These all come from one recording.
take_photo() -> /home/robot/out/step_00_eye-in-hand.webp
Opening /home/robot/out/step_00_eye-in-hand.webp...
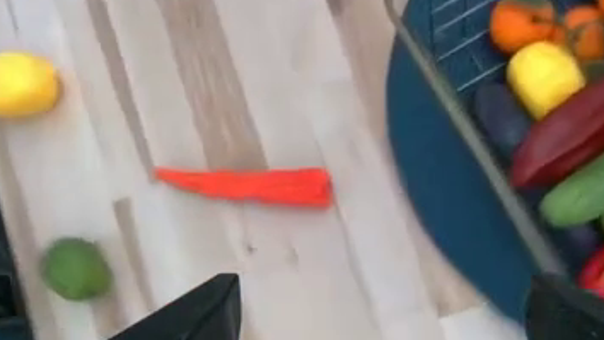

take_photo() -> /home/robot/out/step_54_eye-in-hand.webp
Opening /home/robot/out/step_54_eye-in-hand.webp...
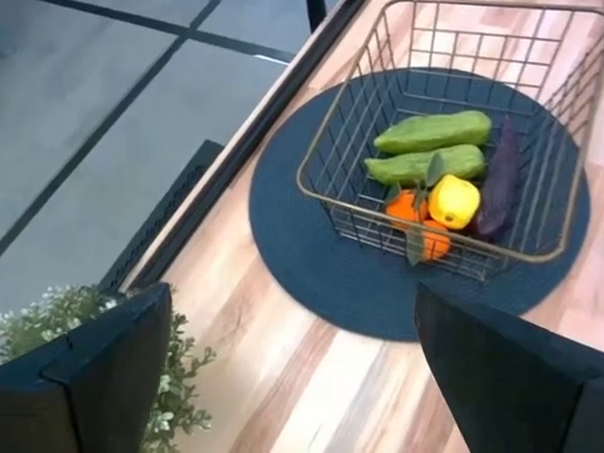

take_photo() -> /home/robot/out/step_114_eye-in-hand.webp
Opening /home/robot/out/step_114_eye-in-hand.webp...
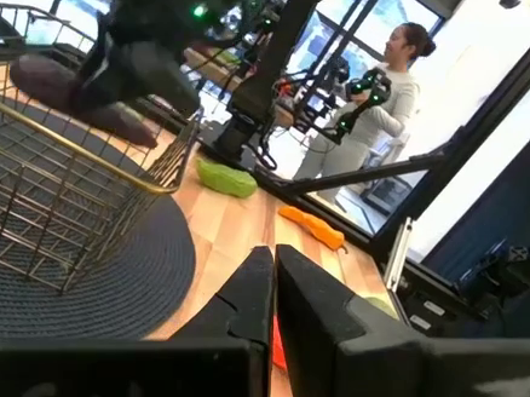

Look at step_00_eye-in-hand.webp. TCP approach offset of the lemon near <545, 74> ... 28.0 centimetres
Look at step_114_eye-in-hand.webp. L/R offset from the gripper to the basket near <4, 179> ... 22.8 centimetres left
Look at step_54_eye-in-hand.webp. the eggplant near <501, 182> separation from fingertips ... 41.5 centimetres
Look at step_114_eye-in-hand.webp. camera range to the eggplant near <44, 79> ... 32.4 centimetres
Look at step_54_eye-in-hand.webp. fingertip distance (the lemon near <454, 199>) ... 36.4 centimetres
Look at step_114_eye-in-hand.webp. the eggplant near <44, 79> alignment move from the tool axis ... 17.1 centimetres left, 3.5 centimetres up
